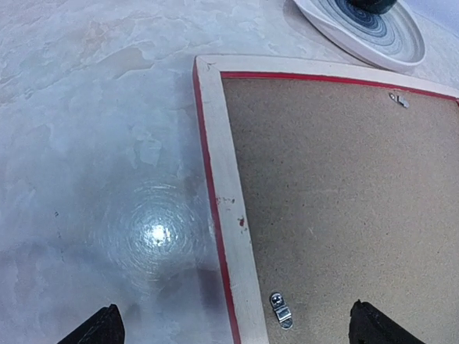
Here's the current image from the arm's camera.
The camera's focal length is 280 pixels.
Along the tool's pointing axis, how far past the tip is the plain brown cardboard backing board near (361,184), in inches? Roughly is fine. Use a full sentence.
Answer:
To be level with the plain brown cardboard backing board near (361,184), the gripper must still advance 4 in.
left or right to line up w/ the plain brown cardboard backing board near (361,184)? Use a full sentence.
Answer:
In the photo, the plain brown cardboard backing board near (361,184) is found to the right of the gripper.
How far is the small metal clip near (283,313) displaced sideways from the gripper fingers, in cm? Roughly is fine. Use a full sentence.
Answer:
To line the gripper up with the small metal clip near (283,313), it needs to move 3 cm to the right.
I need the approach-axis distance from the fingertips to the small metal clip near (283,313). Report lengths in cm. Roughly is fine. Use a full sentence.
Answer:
The axial distance from the jaws to the small metal clip near (283,313) is 4 cm.
